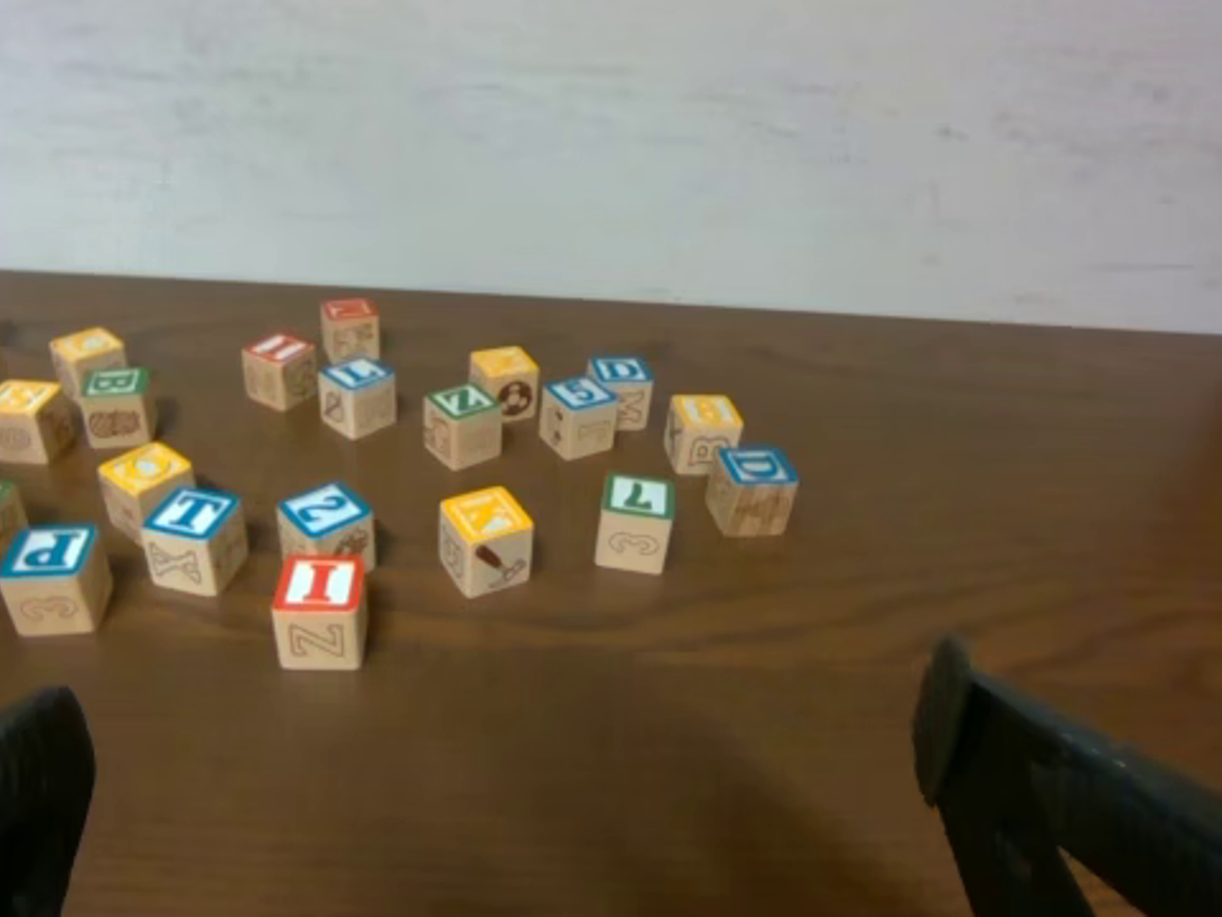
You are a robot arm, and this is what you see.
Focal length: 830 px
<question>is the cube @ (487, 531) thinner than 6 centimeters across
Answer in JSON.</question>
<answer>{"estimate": true}</answer>
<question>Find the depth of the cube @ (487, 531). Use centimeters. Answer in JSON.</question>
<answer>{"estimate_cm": 32.9}</answer>
